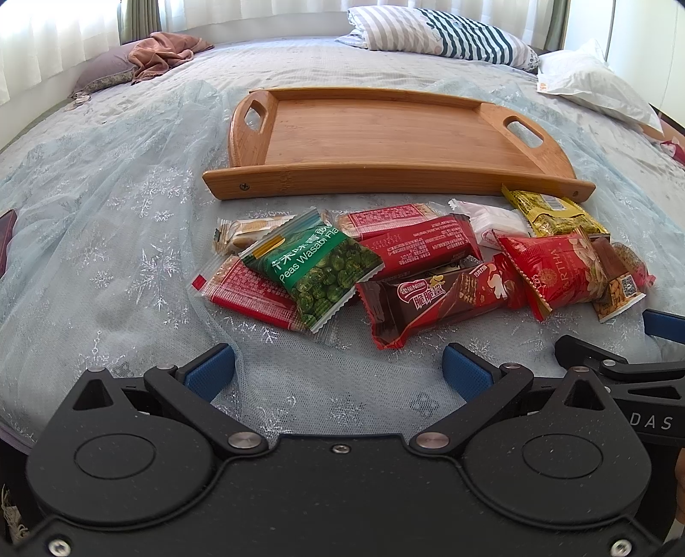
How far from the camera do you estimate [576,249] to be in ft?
0.516

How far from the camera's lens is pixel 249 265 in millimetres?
168

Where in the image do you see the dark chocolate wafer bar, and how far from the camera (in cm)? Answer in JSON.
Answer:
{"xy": [433, 304], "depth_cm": 15.2}

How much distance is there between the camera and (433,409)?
0.129m

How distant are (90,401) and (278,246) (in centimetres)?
11.9

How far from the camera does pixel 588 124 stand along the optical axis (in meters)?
0.553

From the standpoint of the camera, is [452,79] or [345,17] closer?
[452,79]

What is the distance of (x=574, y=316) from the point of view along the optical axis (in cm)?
16.2

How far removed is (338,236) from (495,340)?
0.325 ft

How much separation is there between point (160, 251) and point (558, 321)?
0.849 ft

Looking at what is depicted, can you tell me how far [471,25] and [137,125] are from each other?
4.866 feet

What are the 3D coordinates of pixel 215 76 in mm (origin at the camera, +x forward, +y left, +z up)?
(608, 296, 451)

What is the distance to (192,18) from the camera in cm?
114.4

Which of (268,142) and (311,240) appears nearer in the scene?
(311,240)

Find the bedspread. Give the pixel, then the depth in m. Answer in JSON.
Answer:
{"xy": [107, 256], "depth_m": 0.184}

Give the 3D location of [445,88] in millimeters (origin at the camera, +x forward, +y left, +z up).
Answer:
(472, -179, 314)

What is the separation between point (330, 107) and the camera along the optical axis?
14.81 inches

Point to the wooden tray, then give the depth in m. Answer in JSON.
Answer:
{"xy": [385, 182], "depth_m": 0.240}

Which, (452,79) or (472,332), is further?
(452,79)

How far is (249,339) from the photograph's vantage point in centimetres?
14.9

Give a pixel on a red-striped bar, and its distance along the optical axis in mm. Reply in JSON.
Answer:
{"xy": [248, 294], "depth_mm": 161}
